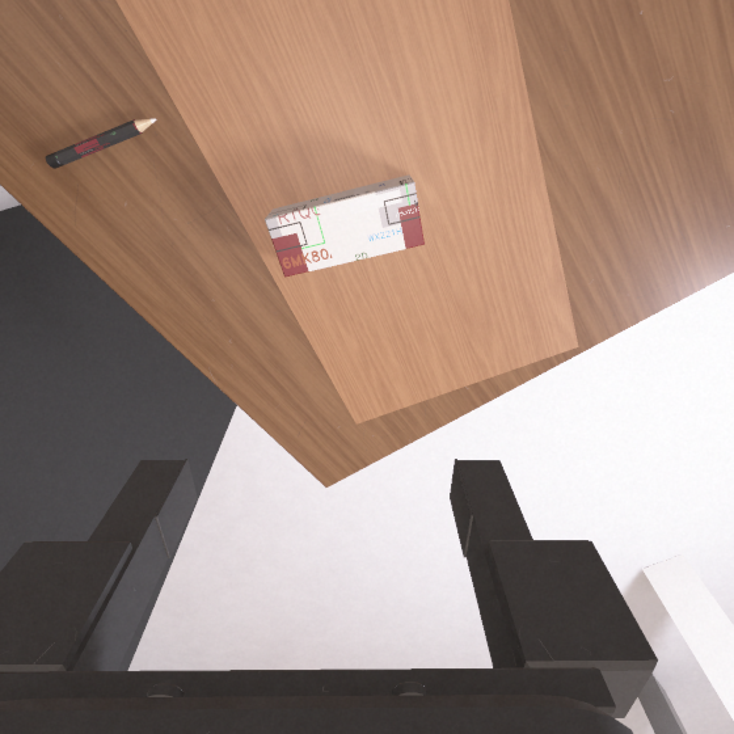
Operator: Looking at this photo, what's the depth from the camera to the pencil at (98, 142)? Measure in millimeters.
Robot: 323 millimeters
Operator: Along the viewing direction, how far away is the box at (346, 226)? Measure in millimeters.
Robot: 327 millimeters
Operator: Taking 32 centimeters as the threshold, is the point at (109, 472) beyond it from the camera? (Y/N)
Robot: Y
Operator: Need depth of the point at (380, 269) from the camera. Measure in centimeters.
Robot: 38.4 centimeters
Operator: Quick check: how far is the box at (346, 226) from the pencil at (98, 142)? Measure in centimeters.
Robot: 19.4 centimeters
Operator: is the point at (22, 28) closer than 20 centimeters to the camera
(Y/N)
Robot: N
